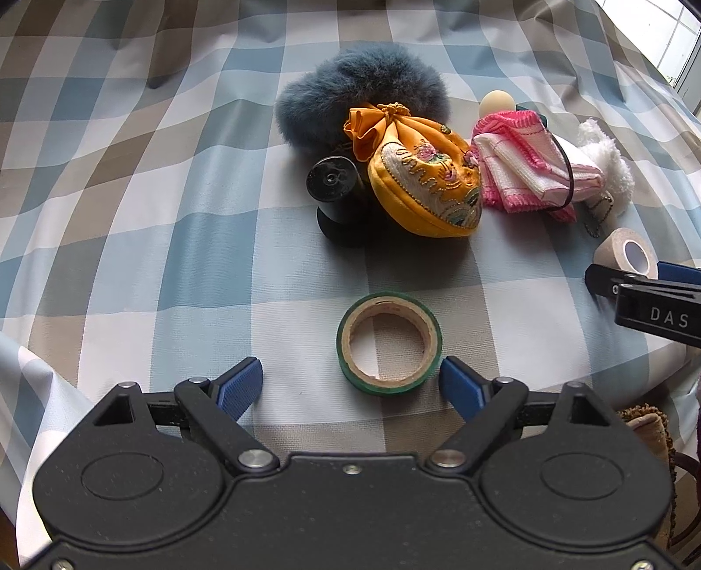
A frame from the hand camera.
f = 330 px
range to the point at (530, 106) ... 251 millimetres.
the point at (557, 98) depth ... 271 millimetres.
deeper of the point at (516, 244) and the point at (188, 113) ... The point at (188, 113).
